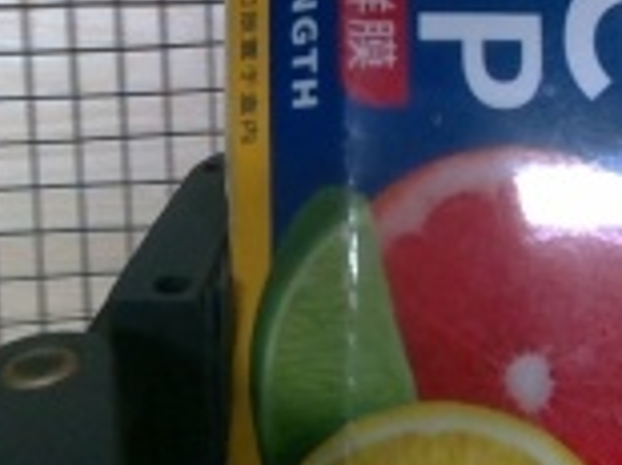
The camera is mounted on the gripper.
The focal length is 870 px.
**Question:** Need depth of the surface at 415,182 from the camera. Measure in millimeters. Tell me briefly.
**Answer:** About 73 millimeters from the camera.

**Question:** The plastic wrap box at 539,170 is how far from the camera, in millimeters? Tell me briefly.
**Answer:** Somewhere near 73 millimeters.

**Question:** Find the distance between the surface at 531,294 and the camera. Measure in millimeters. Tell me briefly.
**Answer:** Close to 73 millimeters.

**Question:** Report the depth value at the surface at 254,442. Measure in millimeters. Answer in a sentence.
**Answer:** The surface at 254,442 sits about 77 millimeters away.

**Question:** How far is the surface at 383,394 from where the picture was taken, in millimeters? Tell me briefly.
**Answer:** Maybe 73 millimeters.

